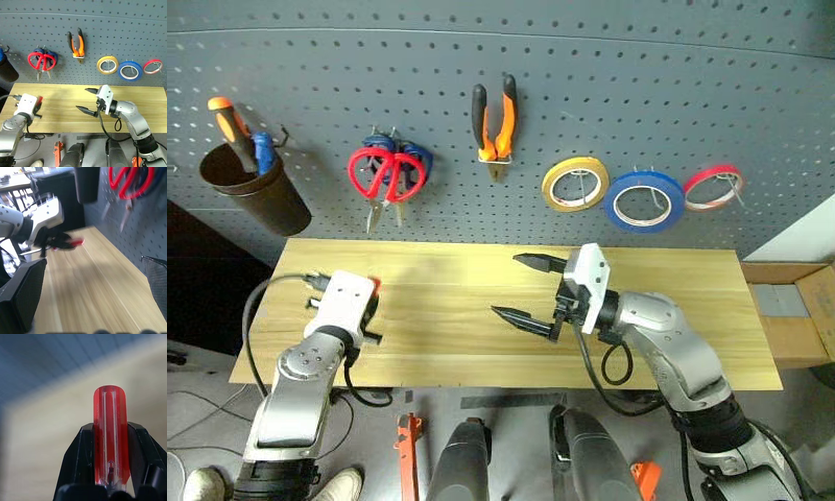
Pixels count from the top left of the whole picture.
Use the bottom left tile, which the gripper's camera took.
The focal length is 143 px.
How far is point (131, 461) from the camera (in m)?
0.085
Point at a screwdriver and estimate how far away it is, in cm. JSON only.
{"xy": [109, 436], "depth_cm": 9.1}
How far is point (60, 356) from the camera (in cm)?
25.3
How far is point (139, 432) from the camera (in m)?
0.081
